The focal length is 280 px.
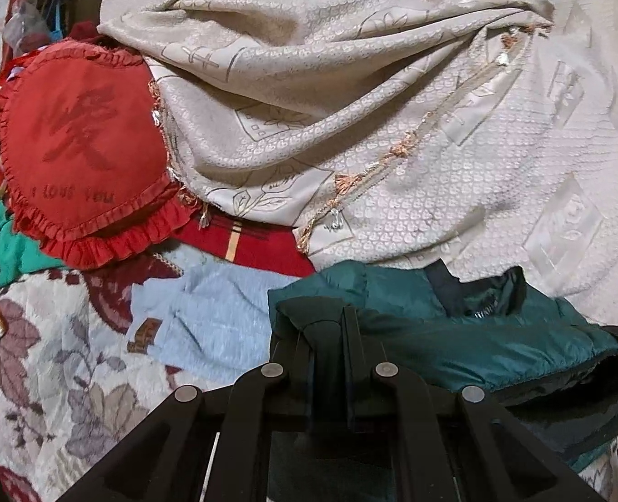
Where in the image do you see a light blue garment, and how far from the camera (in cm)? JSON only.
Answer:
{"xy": [221, 316], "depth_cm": 30.0}

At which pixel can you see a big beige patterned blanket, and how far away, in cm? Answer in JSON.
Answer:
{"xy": [375, 97], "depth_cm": 29.4}

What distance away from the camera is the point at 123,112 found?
11.43 inches

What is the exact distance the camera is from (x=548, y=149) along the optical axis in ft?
0.97

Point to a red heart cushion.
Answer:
[80,152]

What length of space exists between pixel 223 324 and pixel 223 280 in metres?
0.06

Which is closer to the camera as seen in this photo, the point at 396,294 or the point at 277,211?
the point at 396,294

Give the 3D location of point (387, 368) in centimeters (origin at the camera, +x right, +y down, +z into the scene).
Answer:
(2.3, 3.5, 7.6)

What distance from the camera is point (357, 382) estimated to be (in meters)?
0.07

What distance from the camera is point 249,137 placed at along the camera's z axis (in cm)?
35.0

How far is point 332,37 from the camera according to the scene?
285 millimetres

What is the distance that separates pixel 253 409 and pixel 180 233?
378 mm

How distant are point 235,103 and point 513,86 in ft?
1.28

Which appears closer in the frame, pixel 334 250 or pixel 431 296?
pixel 431 296

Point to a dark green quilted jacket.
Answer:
(489, 338)

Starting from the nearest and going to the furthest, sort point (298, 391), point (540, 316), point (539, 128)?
point (298, 391) → point (539, 128) → point (540, 316)

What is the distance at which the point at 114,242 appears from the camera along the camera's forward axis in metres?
0.34

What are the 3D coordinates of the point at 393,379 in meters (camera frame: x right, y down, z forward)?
(0.023, 0.037, 0.071)

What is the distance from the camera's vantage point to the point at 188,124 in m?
0.31

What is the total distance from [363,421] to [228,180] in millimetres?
349

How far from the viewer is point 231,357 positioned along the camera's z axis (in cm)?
28.8
